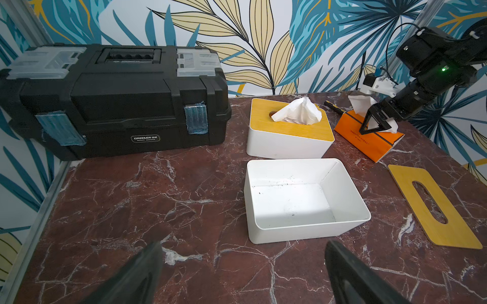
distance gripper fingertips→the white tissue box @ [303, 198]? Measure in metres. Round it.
My estimate: 0.35 m.
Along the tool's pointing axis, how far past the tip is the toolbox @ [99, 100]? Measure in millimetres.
About 258 mm.
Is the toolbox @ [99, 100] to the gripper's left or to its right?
Left, I think.
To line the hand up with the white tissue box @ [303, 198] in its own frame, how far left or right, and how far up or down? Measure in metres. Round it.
It's 0.15 m to the right and 0.19 m down in the gripper's frame.
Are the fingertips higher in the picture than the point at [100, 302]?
Yes.
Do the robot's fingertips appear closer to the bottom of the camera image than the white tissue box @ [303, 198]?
Yes.
